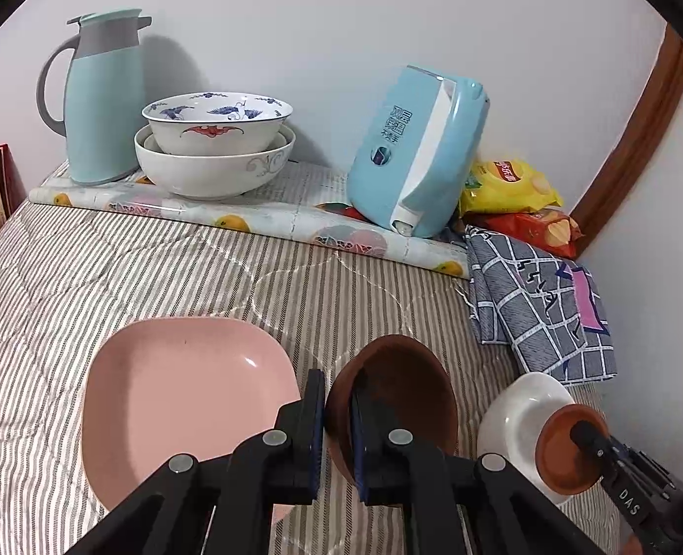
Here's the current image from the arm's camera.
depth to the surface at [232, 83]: 13.9 inches
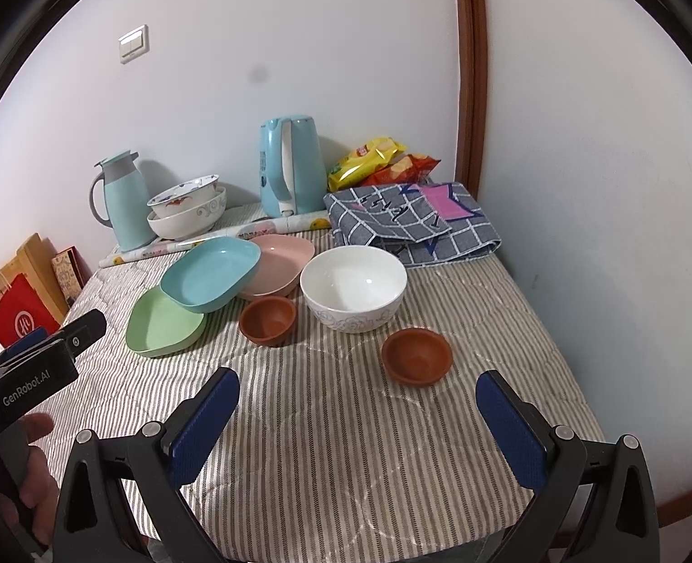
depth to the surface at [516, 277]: 21.3 inches
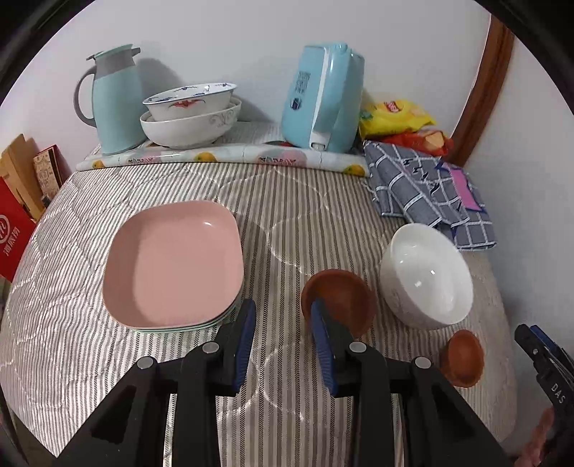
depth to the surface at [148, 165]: 12.7 inches
